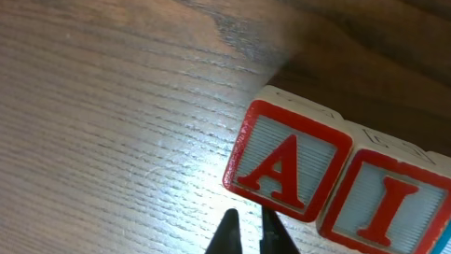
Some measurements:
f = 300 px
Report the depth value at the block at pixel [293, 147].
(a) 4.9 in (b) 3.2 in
b
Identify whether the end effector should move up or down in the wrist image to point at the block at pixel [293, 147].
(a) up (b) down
a
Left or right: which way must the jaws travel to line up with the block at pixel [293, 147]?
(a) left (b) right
b
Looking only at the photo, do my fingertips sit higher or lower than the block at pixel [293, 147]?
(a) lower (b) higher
a
